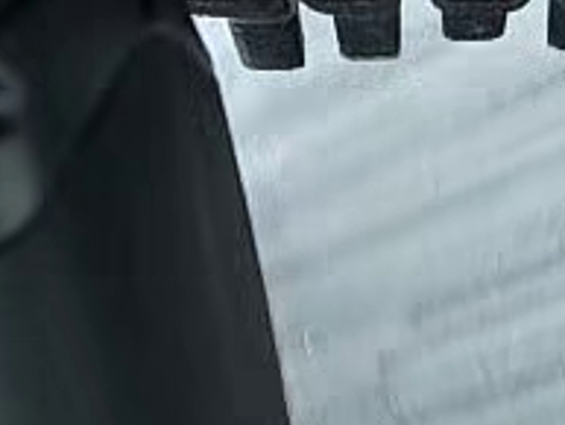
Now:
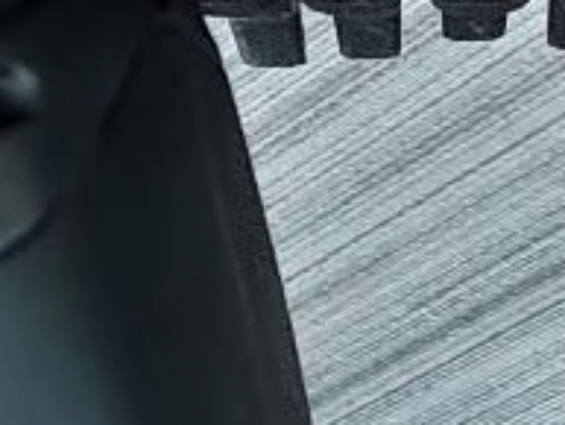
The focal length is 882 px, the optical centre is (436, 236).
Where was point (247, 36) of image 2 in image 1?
on the gripper
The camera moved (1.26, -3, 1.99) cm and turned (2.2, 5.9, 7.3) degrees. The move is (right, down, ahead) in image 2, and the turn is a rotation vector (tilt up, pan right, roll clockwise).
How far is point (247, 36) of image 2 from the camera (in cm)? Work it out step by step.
Match in image 1: it moves with the camera, so can't triangulate
Estimated depth: about 12.9 cm
